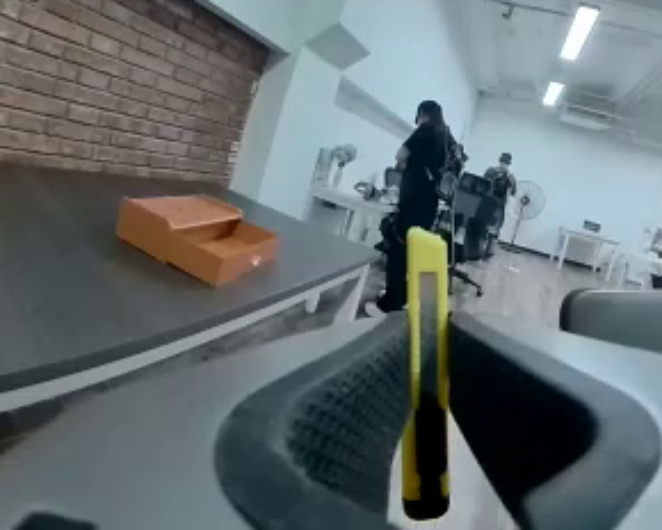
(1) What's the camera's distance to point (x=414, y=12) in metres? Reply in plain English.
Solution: Maybe 2.32 meters.
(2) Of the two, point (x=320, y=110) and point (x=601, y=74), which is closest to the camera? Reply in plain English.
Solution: Point (x=320, y=110) is nearer the lens.
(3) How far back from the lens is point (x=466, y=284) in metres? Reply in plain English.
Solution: 3.49 meters.
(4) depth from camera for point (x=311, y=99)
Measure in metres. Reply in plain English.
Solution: Somewhere near 1.69 meters.
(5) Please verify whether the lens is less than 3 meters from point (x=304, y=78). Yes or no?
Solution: Yes.
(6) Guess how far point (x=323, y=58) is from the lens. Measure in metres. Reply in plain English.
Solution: Somewhere near 1.61 meters.
